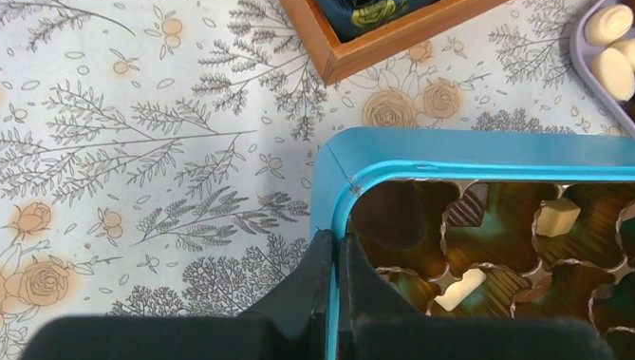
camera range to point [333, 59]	24 cm
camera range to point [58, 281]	25 cm
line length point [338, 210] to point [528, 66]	24 cm
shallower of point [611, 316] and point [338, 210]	point [338, 210]
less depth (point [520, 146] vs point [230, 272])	point [520, 146]
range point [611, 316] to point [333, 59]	20 cm
